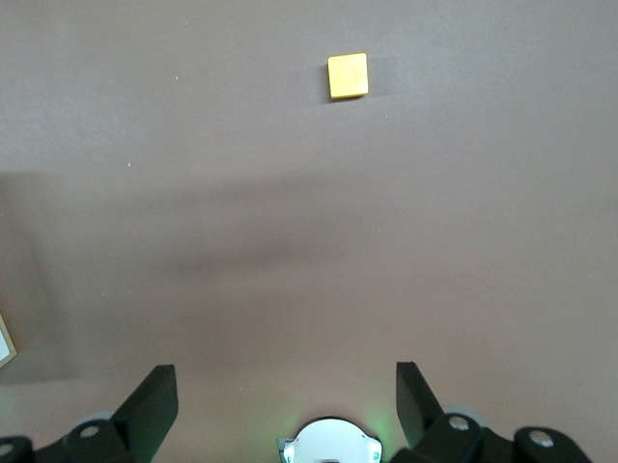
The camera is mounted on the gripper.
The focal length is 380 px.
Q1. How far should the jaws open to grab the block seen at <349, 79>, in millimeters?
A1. Maybe 49 mm.

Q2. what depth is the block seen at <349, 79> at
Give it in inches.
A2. 19.3 in, roughly.

